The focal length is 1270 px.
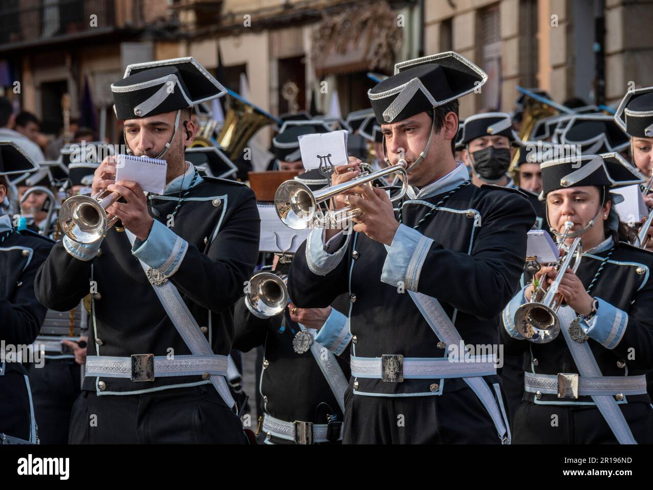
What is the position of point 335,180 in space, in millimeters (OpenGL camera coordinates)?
(33, 233, -4606)

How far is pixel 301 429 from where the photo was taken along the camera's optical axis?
663 centimetres

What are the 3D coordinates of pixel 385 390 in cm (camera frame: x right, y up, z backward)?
(22, -54, -474)

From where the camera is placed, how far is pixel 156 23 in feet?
107

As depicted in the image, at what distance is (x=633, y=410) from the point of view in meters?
5.92

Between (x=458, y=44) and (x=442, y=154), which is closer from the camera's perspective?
(x=442, y=154)

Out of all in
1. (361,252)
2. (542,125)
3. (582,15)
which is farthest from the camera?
(582,15)

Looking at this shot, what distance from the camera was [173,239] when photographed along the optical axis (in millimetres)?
4745

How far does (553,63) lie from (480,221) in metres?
13.3

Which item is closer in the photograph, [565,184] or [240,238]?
[240,238]

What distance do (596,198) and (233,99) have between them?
6.34 metres

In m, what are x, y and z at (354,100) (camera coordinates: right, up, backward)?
(0.56, 2.94, -25.84)

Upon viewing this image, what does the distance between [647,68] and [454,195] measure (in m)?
11.7

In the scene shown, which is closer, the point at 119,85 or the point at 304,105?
the point at 119,85

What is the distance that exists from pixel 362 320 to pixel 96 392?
1.08 m

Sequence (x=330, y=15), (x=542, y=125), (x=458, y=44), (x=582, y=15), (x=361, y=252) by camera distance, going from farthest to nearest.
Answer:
1. (x=330, y=15)
2. (x=458, y=44)
3. (x=582, y=15)
4. (x=542, y=125)
5. (x=361, y=252)

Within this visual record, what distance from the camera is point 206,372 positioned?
4988 millimetres

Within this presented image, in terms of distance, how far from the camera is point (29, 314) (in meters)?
5.74

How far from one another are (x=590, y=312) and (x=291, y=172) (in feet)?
9.16

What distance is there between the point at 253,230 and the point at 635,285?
192 centimetres

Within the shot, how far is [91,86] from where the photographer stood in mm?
35053

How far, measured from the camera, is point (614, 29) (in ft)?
52.9

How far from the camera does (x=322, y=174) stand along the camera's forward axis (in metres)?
4.84
